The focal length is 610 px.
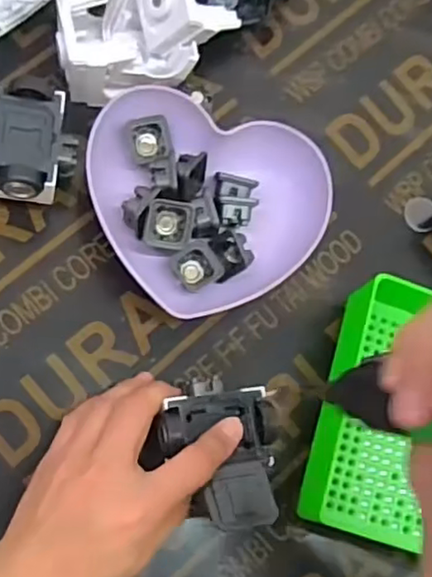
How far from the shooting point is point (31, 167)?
0.330 m

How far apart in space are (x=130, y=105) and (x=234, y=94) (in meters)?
0.089

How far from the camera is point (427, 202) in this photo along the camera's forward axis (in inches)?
17.91

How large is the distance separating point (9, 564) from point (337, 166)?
0.325m

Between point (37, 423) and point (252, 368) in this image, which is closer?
point (37, 423)

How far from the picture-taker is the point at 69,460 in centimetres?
28.5

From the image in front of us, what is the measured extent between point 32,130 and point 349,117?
221mm

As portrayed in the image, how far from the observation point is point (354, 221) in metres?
0.436

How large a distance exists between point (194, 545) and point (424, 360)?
202 millimetres

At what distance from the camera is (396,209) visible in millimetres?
448

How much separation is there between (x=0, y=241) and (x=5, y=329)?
5.4 cm

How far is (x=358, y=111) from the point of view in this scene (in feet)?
1.524

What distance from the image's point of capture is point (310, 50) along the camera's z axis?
18.37 inches

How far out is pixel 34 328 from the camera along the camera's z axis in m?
0.345

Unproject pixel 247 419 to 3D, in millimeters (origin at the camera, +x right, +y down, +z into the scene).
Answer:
(16, 72, 329)

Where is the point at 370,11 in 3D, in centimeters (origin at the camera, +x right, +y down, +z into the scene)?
(9.8, -18.3, 48.9)

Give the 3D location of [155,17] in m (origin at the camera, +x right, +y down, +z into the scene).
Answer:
(-0.041, -0.158, 0.398)

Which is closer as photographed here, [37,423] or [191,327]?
[37,423]

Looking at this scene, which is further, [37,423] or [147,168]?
[147,168]

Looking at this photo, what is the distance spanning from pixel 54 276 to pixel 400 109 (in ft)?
0.878

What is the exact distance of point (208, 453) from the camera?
0.999 feet
